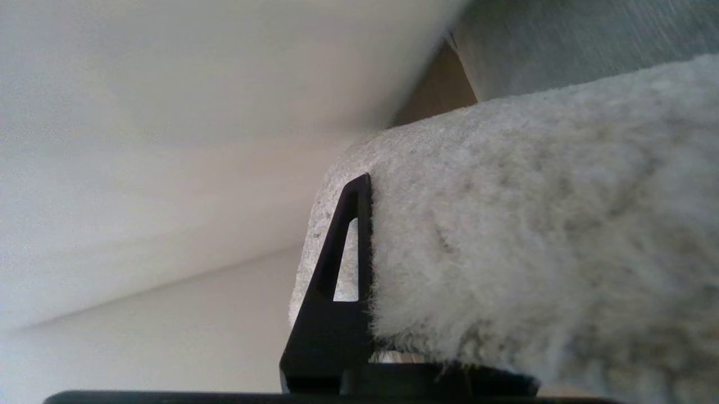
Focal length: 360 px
point (263, 93) or point (340, 120) nearer camera:
point (263, 93)
point (211, 54) or point (221, 91) nearer camera:
point (211, 54)
point (278, 120) or point (191, 77) nearer camera:
point (191, 77)
